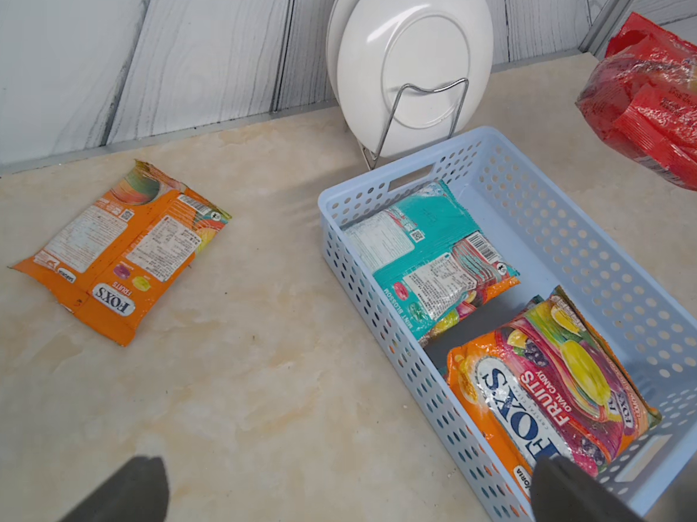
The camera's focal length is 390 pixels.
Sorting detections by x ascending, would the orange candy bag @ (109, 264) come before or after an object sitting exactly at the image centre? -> before
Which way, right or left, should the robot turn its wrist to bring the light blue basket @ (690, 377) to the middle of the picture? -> right
